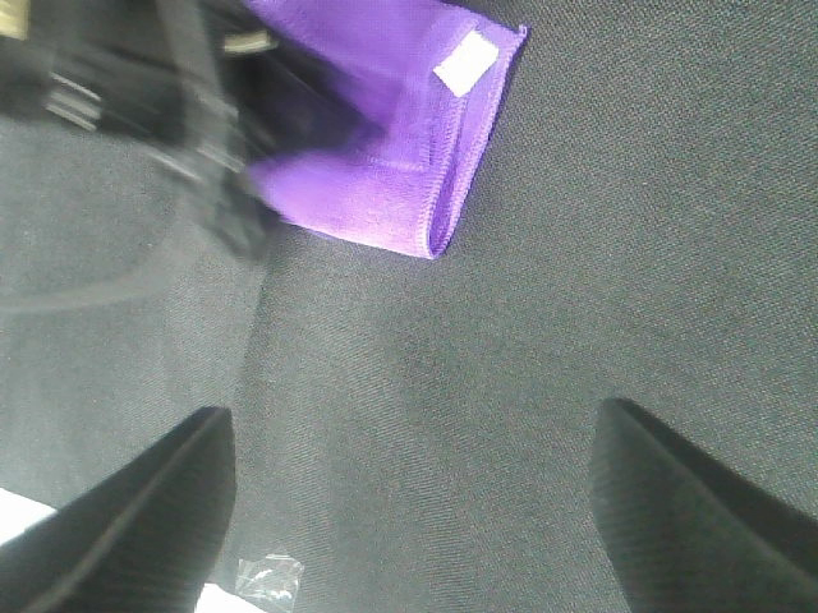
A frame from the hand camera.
Question: What move in the plane at right angles to the fingers makes the tool tip face the small white tag at (476, 54) head-on? (in mm) Answer in a sentence.
Answer: To aim the arm at the small white tag at (476, 54), jog it 36mm to the right and 66mm up.

Question: Would the gripper still be short of the small white tag at (476, 54) after advancing 500mm in the direction it points? Return a boolean.
Answer: false

